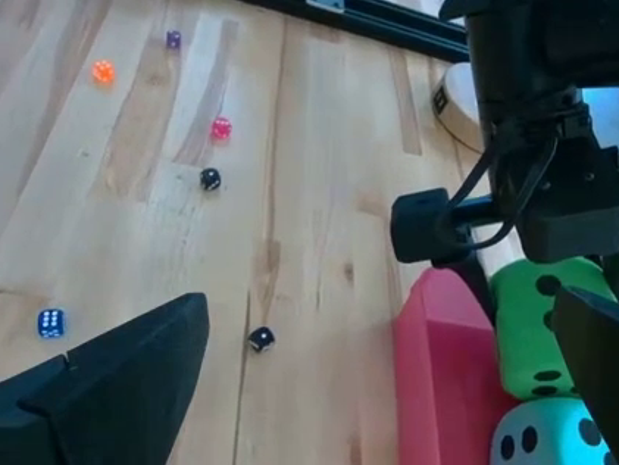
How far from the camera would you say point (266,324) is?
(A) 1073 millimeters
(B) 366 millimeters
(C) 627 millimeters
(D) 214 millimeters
B
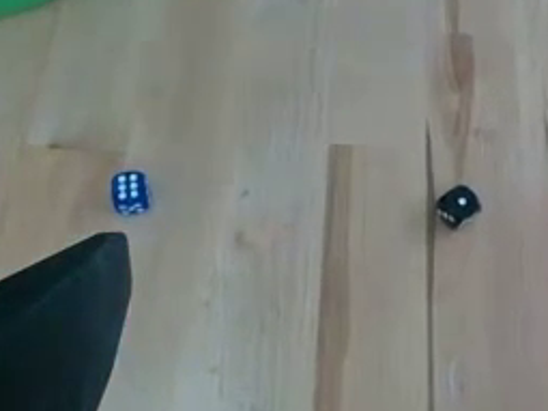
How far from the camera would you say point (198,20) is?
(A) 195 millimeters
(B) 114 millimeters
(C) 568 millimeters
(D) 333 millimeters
D
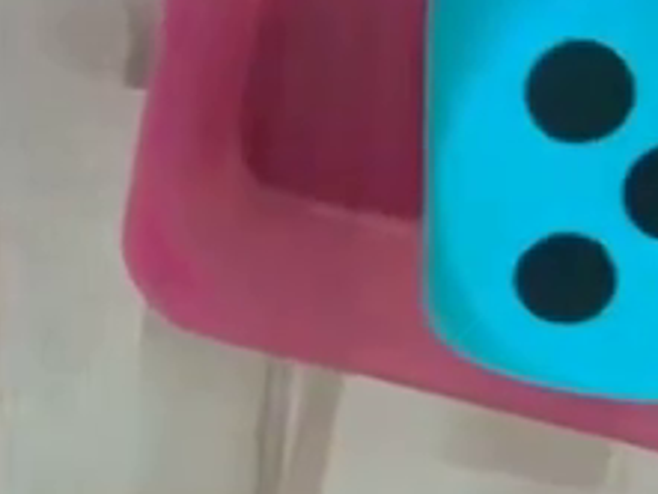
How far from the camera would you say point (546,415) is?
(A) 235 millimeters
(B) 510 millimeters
A
